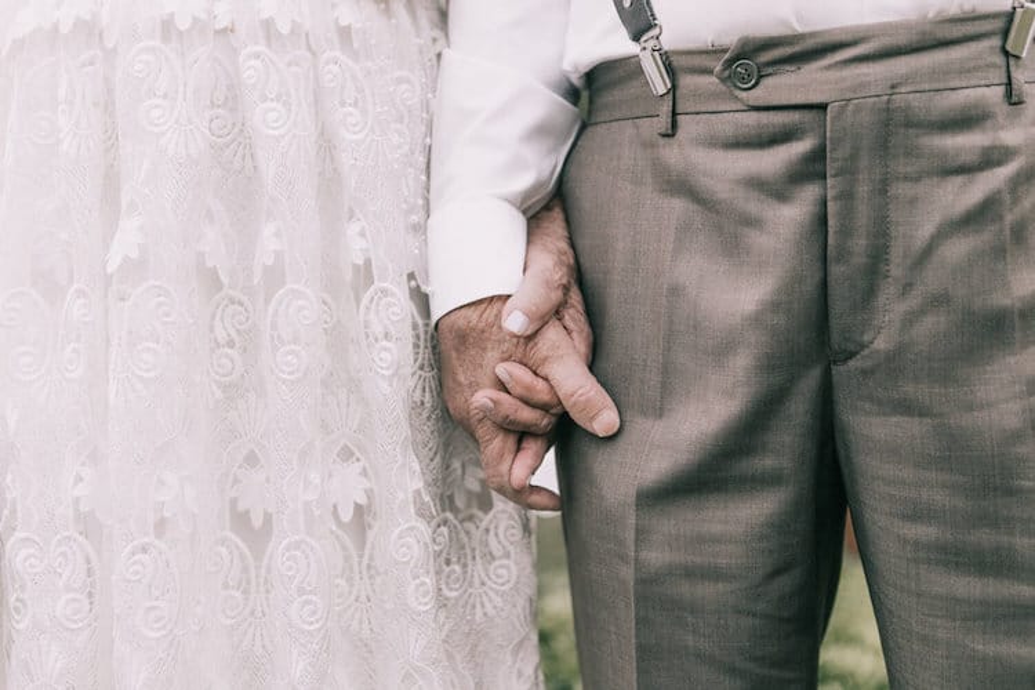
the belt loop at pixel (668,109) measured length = 4.7 cm.
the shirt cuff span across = 7.7 cm.
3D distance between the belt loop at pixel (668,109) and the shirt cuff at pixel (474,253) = 16.8 cm.
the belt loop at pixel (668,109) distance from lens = 113.1 cm.
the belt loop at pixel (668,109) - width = 0.9 cm.
